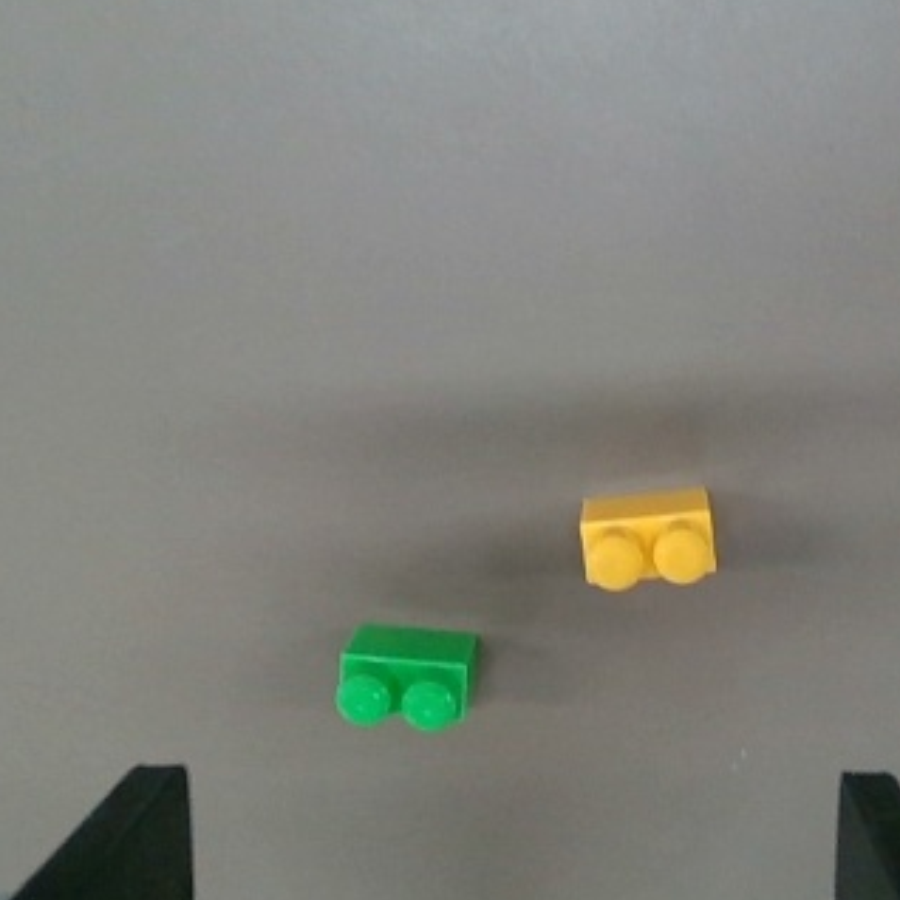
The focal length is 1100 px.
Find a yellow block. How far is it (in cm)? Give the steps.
Position in the image: (643, 541)
Edges: (580, 548), (715, 533)
Size in pixels = √((715 - 580)² + (548 - 533)²) = 136 px
Physical size ≈ 6.4 cm
Depth = focal length · physical size / size in pixels = 1100 · 6.4 / 136 = 51.8 cm
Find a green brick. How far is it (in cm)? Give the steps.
Position in the image: (406, 675)
Edges: (341, 672), (474, 683)
Size in pixels = √((474 - 341)² + (683 - 672)²) = 133 px
Physical size ≈ 6.4 cm
Depth = focal length · physical size / size in pixels = 1100 · 6.4 / 133 = 52.9 cm
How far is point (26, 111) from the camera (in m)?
0.51
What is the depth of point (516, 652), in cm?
57.4
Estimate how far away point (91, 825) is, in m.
0.20
